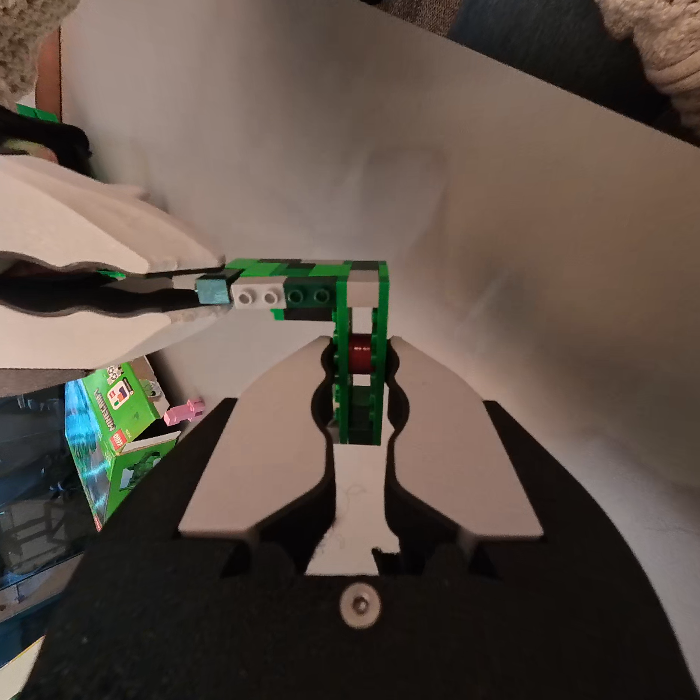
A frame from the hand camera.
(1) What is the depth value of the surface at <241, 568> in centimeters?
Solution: 6.2
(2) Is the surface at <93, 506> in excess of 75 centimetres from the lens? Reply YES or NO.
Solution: NO
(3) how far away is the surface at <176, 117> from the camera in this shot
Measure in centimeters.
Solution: 35.9
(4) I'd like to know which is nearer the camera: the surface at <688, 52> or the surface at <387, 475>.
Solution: surface at <387, 475>
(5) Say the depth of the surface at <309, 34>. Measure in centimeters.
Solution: 23.1
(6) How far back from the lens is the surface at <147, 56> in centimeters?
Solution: 38.1
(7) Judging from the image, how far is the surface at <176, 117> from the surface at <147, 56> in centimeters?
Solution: 8.9
